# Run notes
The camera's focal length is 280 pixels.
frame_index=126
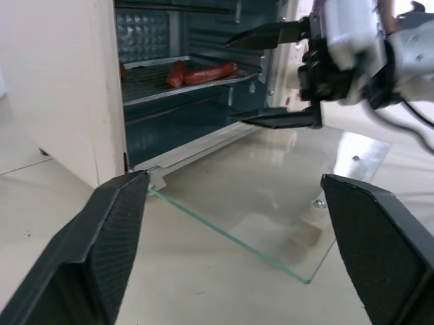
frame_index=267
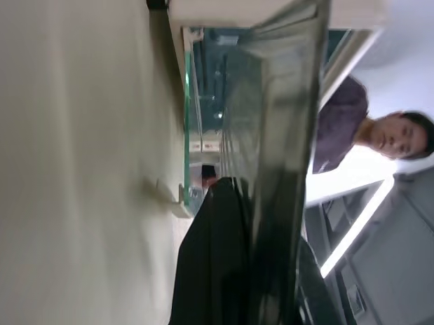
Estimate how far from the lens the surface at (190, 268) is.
6.2 centimeters

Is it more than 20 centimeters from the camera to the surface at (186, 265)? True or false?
False

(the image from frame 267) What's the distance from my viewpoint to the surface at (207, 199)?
7.5 centimeters

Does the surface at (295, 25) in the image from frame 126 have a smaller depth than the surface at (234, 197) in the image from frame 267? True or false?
False

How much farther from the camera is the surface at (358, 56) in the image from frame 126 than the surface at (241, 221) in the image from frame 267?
14.3 centimeters

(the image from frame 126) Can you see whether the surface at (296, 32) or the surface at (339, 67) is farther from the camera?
The surface at (296, 32)

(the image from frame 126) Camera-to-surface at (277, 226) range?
26.4 centimeters

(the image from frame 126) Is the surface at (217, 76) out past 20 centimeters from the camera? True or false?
True

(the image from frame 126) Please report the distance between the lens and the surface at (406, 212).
6.8 centimeters

